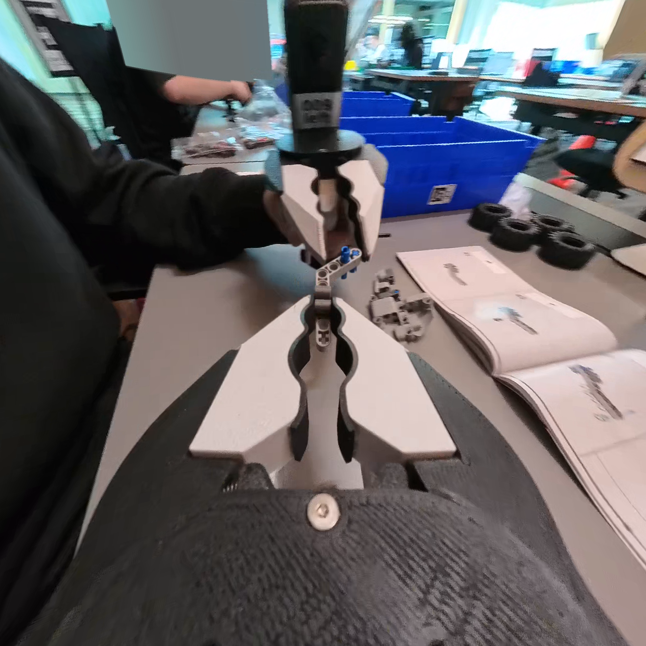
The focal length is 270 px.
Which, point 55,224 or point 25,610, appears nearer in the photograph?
point 25,610

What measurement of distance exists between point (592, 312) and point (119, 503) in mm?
400

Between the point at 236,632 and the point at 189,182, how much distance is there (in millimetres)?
354

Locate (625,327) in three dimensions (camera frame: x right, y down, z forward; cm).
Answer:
(30.1, 0.5, 26.9)

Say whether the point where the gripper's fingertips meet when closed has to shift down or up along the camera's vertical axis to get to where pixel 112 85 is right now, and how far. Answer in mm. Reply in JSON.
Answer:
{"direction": "up", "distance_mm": 760}

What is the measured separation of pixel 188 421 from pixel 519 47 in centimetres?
707.0

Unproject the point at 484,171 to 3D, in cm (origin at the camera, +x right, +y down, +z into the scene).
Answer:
(25.3, -23.7, 42.3)

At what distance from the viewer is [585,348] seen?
23.6 cm

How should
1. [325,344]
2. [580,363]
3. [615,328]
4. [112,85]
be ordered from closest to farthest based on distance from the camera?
[325,344] → [580,363] → [615,328] → [112,85]

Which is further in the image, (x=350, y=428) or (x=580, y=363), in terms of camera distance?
(x=580, y=363)

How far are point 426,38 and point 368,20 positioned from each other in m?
3.751

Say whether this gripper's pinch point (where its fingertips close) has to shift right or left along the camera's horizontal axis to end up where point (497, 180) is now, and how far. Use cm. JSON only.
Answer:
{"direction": "right", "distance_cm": 28.5}

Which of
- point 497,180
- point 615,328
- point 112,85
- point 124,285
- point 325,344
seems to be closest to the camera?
point 325,344

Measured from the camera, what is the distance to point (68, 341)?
20.1 cm

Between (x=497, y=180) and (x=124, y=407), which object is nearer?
(x=124, y=407)

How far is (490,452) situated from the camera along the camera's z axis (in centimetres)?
6.4

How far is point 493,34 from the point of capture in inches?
180.08

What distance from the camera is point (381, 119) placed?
512mm

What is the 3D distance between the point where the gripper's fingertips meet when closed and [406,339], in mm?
125

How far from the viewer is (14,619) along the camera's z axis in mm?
138

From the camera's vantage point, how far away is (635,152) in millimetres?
313

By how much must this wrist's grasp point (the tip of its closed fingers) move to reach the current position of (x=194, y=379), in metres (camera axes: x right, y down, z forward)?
(-0.101, 0.059, 0.061)

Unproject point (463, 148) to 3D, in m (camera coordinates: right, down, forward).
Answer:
(0.198, -0.247, 0.382)

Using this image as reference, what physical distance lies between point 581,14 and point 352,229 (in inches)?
287.91

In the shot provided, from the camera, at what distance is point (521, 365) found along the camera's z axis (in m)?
0.224

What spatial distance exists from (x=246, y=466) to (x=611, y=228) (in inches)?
24.88

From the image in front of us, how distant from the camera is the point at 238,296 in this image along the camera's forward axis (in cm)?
28.9
